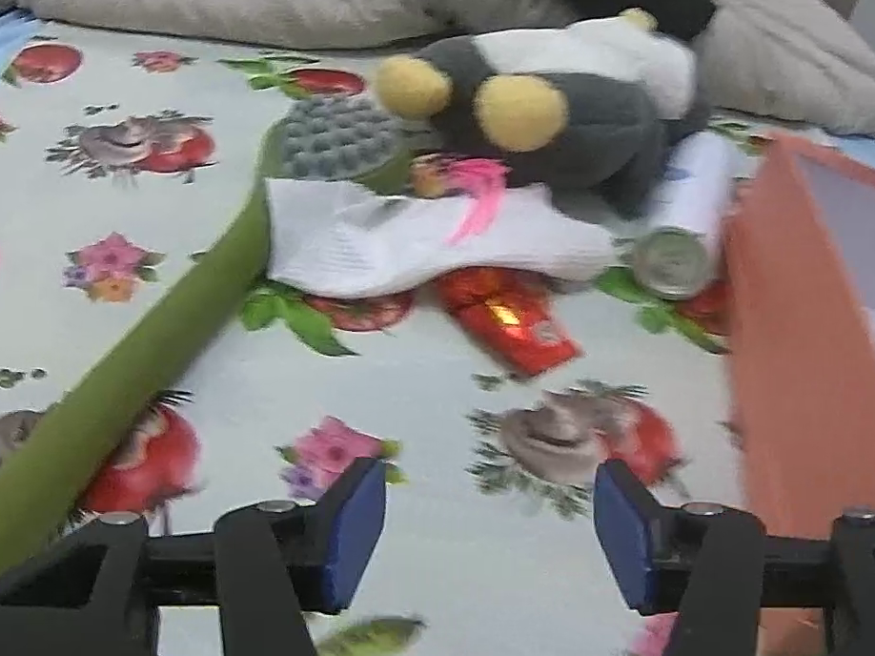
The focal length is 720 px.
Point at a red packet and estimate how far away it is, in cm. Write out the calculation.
Location: (513, 321)
Opposite edges: (481, 269), (535, 376)
Apparent size = √((535 - 481)² + (376 - 269)²) = 120 px
True size ≈ 7.2 cm
Distance = focal length × true size / apparent size = 720 × 7.2 / 120 = 43.2 cm
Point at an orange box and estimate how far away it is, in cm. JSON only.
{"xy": [789, 321], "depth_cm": 38.8}
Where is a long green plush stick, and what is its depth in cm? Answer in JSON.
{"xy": [112, 379], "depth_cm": 29.3}
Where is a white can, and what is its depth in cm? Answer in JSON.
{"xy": [684, 245], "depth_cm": 47.7}
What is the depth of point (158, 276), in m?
0.382
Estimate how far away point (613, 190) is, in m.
0.564
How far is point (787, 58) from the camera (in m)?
0.852
